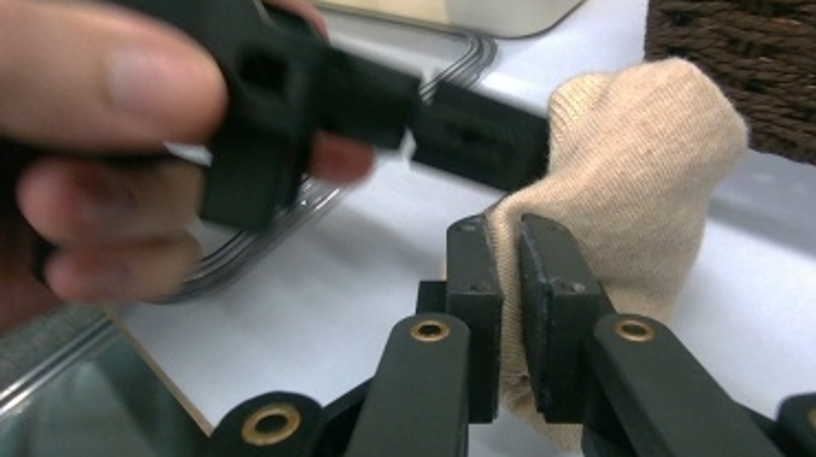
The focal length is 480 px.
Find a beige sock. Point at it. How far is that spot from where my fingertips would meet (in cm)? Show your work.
Where the fingertips would meet: at (502, 266), depth: about 11.2 cm
Beige sock: at (649, 132), depth: about 9.2 cm
Ahead = object depth - fingertip depth = 9.2 - 11.2 = -2.0 cm
Right of the fingertips: about 2.7 cm
Down from the fingertips: about -2.7 cm
Distance = sqrt(ahead^2 + right^2 + down^2) = sqrt((-2.0)^2 + 2.7^2 + (-2.7)^2) = 4.3 cm
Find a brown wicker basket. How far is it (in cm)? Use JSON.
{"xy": [808, 38], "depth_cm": 13.9}
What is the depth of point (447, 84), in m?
0.11
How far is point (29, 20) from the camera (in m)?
0.08
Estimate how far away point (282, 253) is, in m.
0.17
